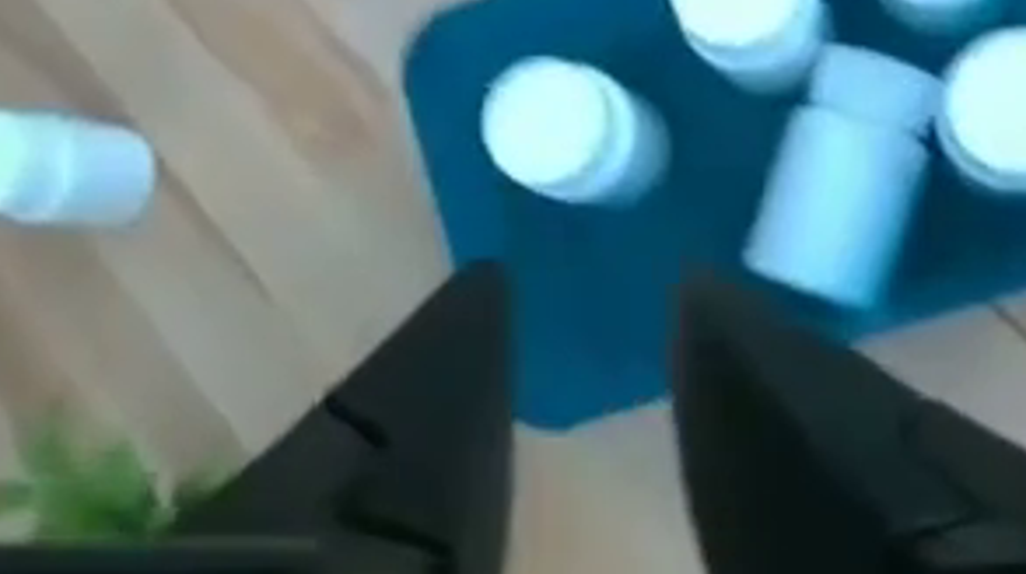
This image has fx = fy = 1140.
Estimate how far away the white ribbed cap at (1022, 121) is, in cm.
27.6
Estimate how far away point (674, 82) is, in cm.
37.9
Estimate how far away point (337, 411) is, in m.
0.073
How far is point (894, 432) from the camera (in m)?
0.070
